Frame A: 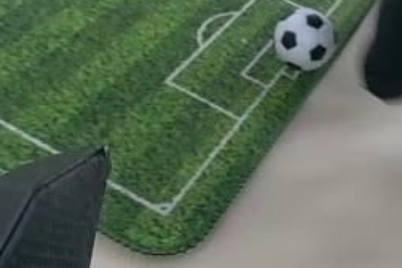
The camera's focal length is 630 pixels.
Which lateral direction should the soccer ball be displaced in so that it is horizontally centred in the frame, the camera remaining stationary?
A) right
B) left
B)
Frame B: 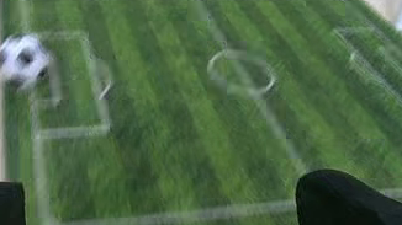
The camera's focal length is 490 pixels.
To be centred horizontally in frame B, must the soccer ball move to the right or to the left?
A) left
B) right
B)
